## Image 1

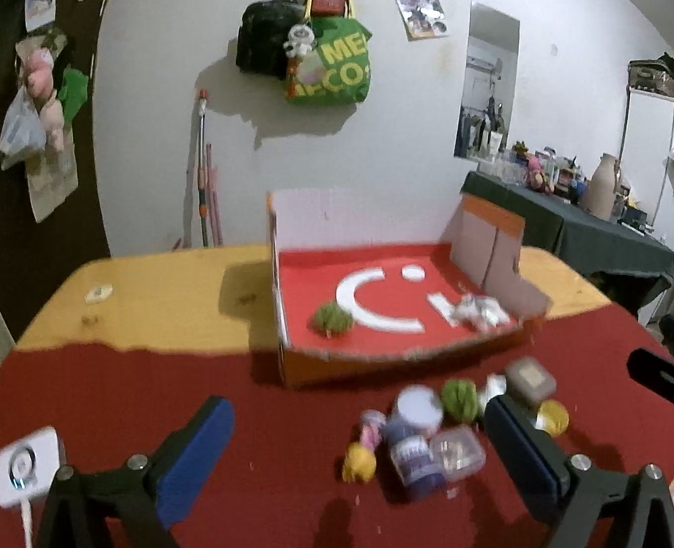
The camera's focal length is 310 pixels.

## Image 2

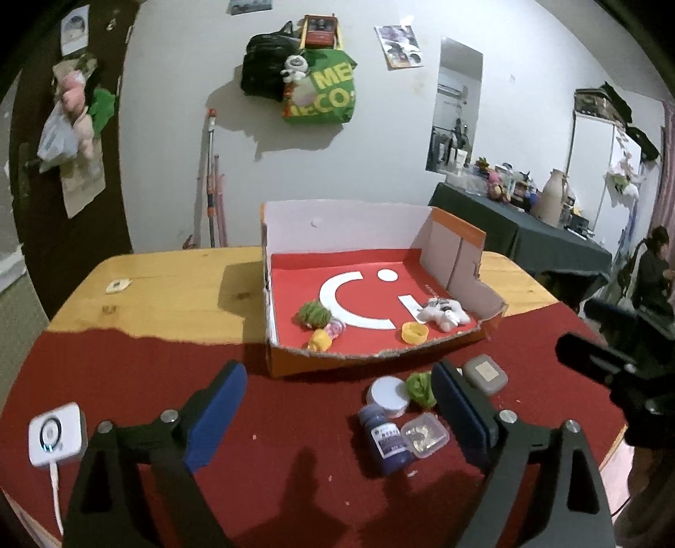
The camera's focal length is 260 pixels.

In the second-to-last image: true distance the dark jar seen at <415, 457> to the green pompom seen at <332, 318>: 0.151 m
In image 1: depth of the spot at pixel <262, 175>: 1.245 m
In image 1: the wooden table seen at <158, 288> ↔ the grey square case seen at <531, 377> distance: 0.442 m
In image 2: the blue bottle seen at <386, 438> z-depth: 0.161 m
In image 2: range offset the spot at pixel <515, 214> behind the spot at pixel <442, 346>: 0.690 m
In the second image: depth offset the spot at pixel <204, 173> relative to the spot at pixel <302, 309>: 0.795 m
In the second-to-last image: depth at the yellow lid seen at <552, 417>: 0.182 m
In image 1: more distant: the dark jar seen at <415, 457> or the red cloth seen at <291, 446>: the red cloth
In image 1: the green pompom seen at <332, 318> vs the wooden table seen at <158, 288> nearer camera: the green pompom
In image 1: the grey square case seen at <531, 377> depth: 0.216 m
